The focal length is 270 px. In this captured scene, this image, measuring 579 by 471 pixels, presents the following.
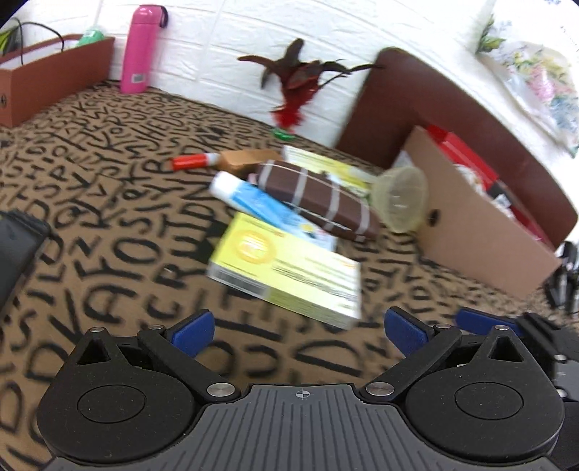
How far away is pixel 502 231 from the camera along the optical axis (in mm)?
295

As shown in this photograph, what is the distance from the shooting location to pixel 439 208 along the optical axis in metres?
0.334

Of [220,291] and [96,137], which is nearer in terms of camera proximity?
[220,291]

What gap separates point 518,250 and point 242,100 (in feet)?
1.877

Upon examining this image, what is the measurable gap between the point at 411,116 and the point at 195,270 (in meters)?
0.499

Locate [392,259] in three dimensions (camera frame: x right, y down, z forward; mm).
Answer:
(111, 16, 313)

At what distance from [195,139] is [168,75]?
0.908ft

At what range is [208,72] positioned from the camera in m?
0.446

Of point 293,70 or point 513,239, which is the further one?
point 293,70

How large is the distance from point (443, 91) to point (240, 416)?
598 millimetres

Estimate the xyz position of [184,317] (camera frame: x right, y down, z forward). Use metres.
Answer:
(-0.079, 0.048, 0.168)

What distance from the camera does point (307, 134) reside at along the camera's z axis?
52.7cm

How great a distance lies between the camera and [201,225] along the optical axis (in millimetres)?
232

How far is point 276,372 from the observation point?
165 millimetres

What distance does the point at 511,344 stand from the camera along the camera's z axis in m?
0.068

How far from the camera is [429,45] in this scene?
0.380 metres

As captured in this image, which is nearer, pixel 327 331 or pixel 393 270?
pixel 327 331
